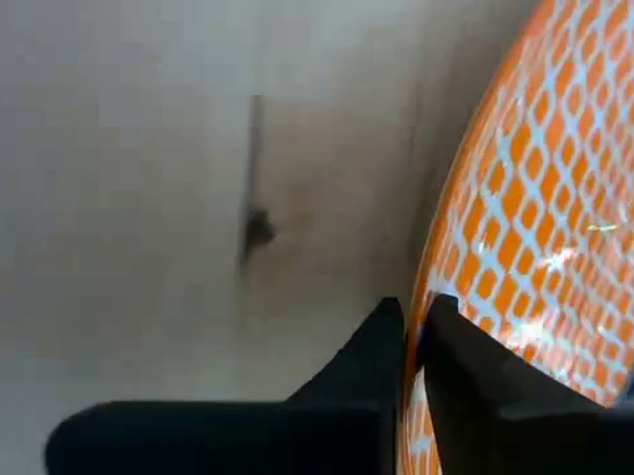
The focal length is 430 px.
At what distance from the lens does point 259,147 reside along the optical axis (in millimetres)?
95

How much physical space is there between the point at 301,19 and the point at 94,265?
0.211 feet

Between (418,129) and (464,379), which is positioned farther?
(418,129)

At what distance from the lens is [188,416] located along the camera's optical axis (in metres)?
0.036

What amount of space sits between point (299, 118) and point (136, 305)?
0.174 feet

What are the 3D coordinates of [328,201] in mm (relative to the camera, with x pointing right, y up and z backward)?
(3, 9, -110)

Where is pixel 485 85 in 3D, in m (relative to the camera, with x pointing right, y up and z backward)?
(0.054, 0.048, -0.131)

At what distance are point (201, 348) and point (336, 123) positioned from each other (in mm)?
63

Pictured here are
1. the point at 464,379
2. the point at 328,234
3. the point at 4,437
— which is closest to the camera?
the point at 464,379

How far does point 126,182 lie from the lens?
0.082 m

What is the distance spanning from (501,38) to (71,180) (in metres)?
0.123

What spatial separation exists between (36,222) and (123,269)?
0.017 meters

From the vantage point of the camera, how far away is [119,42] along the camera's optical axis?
0.074 meters

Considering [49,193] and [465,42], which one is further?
[465,42]

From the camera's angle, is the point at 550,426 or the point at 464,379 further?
the point at 464,379

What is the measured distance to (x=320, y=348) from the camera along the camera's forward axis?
0.127 m

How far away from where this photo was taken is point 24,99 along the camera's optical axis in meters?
0.070

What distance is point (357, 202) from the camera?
0.116m

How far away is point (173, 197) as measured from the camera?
0.088 metres

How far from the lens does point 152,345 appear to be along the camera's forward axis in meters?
0.096

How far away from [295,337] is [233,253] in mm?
33

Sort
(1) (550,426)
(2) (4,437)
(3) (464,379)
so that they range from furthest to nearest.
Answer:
(2) (4,437)
(3) (464,379)
(1) (550,426)

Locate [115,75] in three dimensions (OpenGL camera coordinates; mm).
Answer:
(-34, 27, -76)
